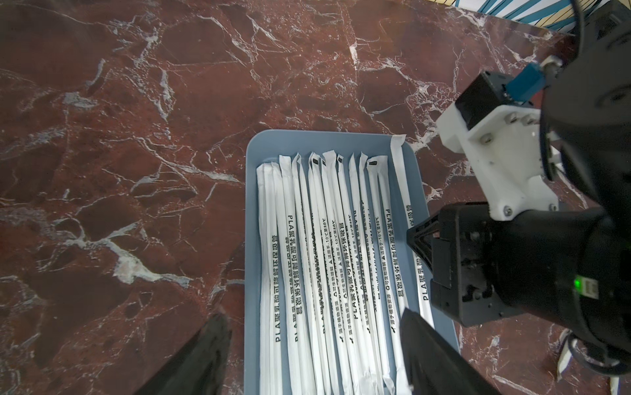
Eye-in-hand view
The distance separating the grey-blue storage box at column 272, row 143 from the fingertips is 17.8cm.
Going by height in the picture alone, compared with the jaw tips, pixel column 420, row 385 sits lower.
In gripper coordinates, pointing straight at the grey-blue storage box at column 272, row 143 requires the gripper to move up.
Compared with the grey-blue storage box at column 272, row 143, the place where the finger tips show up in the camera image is lower.
